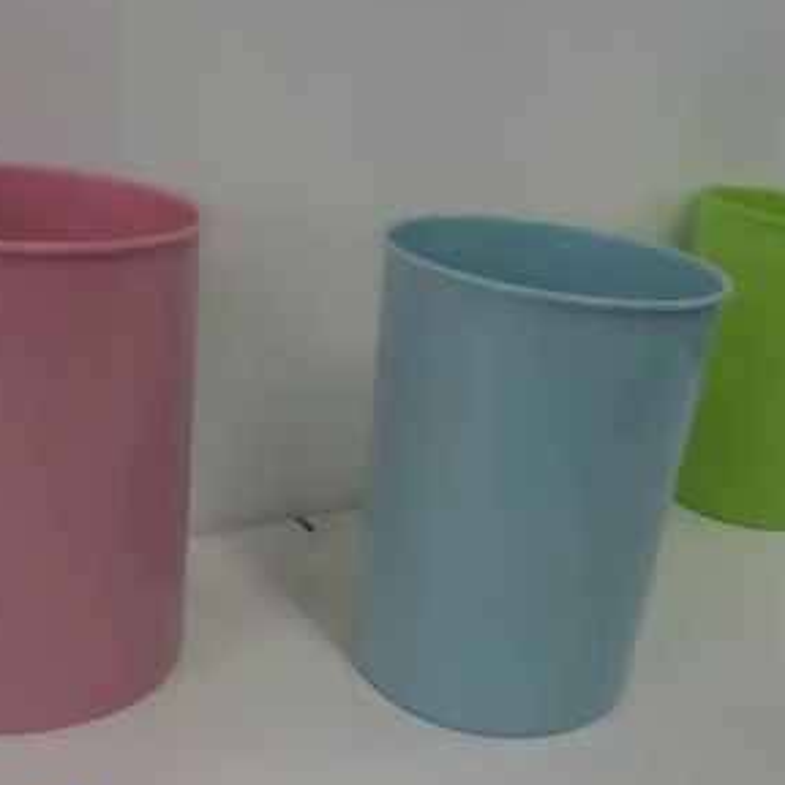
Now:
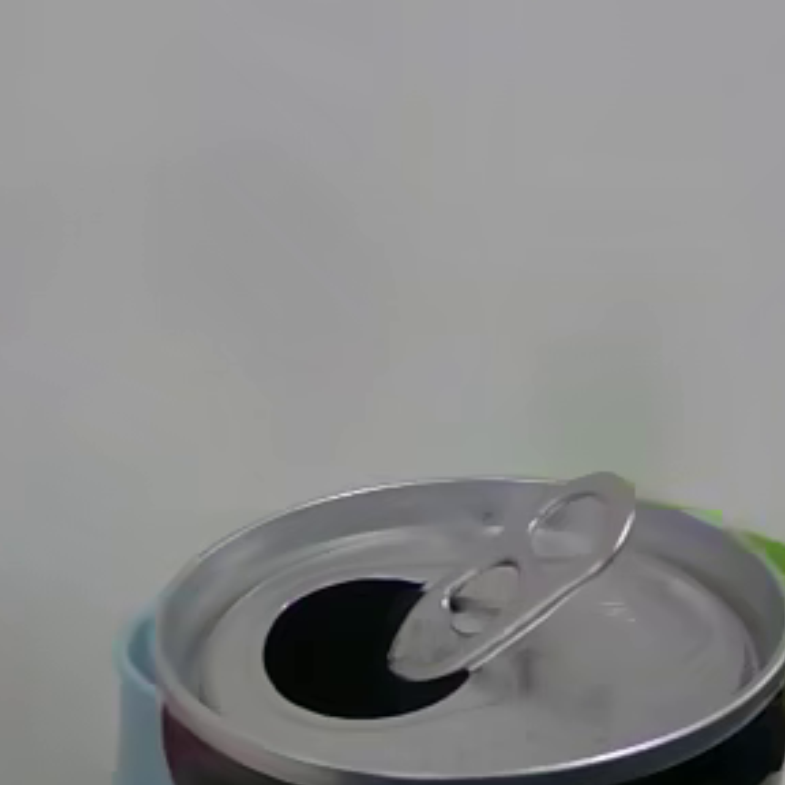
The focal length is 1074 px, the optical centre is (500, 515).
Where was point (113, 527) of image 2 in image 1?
[338, 177]
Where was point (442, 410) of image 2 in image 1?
[601, 85]
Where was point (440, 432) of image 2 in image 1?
[598, 105]
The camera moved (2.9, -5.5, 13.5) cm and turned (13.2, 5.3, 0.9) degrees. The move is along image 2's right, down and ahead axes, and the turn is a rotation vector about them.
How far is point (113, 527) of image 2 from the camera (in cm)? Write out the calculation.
Same point in image 1: (338, 177)
Lens distortion: small
Corrected for the turn = (338, 177) rotated by (-13.2, -5.3, -0.9) degrees = (240, 435)
Parallax in x = 240 - 113 = 127 px
Pixels from centre = 240 - 500 = -260 px
Depth = (focal length · move right - pixels from centre · move ahead) / parallax = (1074 · 2.9 - (-260) · 13.5) / 127 = (3114.6 - (-3510)) / 127 = 6624.6 / 127 = 52.2 cm
